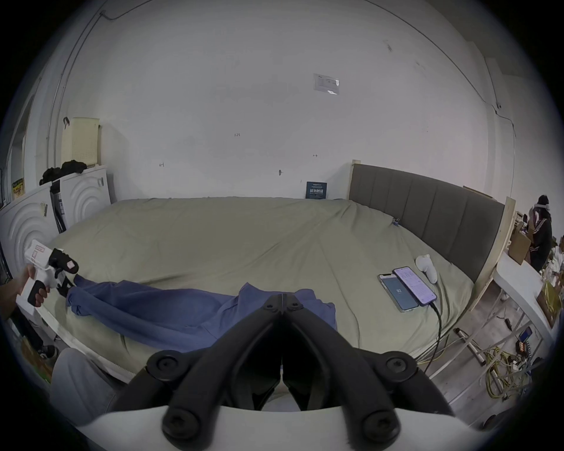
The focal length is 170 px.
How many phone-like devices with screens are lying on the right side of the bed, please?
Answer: Two
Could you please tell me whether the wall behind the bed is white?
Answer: Yes, it is.
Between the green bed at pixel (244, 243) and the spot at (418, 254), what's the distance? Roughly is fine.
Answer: 26in
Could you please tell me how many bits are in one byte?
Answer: Eight bits
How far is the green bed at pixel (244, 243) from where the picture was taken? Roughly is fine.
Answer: 22in
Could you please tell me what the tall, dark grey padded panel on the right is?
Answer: A headboard
